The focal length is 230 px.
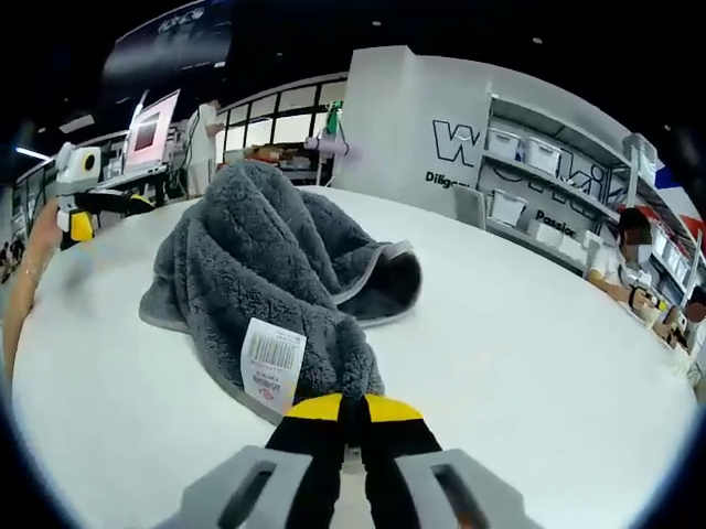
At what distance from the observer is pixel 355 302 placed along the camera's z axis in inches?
8.35

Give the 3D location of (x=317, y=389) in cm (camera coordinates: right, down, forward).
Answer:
(-1.9, 5.5, 11.1)

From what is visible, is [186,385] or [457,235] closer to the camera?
[186,385]

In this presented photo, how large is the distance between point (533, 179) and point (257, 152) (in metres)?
2.890

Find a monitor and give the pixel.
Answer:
(152, 133)

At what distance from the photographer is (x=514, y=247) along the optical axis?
673mm

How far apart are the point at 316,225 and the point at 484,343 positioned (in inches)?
7.92

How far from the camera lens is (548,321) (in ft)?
0.833

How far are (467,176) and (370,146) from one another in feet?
3.707

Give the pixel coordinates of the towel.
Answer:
(264, 259)

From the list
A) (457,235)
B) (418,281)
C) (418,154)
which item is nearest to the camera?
(418,281)

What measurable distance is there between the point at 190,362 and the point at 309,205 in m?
0.168

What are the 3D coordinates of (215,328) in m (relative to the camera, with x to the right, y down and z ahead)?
(-0.087, 0.028, 0.126)

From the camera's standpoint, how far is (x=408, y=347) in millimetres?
184

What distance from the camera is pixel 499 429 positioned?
114 mm

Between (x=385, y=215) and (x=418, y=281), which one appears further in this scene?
(x=385, y=215)

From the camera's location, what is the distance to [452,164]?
2064 millimetres

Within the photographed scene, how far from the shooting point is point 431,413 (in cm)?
12.9

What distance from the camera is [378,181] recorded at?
243.9 centimetres

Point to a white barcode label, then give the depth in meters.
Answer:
(273, 358), 0.111 meters
